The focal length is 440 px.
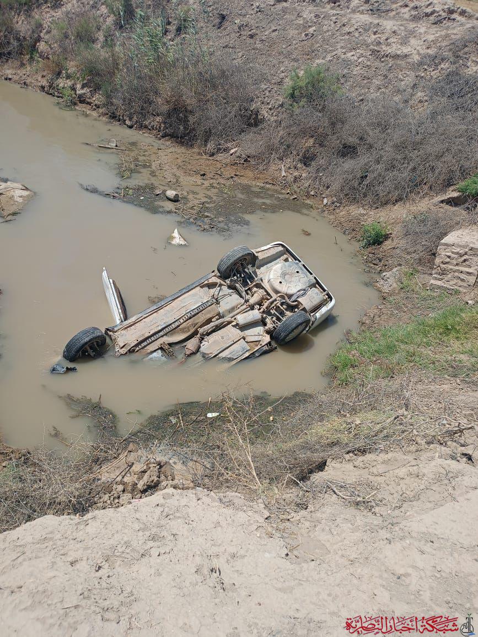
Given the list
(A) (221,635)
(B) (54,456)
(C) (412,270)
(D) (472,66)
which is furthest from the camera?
(D) (472,66)

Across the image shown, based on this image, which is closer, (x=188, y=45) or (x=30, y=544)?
(x=30, y=544)

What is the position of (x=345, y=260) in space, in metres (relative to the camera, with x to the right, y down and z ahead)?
(2.54, -1.39, 10.44)

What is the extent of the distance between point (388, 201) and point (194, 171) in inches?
228

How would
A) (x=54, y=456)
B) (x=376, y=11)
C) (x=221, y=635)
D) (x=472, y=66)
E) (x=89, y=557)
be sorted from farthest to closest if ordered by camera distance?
(x=376, y=11) → (x=472, y=66) → (x=54, y=456) → (x=89, y=557) → (x=221, y=635)

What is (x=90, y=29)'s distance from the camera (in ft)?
61.3

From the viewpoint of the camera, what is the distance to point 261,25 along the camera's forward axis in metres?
17.3

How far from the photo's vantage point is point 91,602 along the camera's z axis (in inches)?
131

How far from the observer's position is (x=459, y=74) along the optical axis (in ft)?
44.2

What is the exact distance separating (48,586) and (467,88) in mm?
15493

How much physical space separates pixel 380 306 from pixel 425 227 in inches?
105

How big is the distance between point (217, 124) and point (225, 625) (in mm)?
14008

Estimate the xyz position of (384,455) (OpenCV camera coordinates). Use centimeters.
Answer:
(170, 161, 511)

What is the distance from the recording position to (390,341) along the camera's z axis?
295 inches

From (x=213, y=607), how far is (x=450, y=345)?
18.3 ft

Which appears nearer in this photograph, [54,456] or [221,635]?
[221,635]

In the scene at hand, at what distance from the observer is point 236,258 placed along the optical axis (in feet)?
25.9

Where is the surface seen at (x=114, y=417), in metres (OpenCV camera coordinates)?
(-1.78, 1.43, 6.28)

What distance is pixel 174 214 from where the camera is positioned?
11.1 metres

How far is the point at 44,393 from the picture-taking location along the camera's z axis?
6.51 meters

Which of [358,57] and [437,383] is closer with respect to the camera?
[437,383]

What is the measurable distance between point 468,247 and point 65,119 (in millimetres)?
14548

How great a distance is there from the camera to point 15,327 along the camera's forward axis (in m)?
7.52
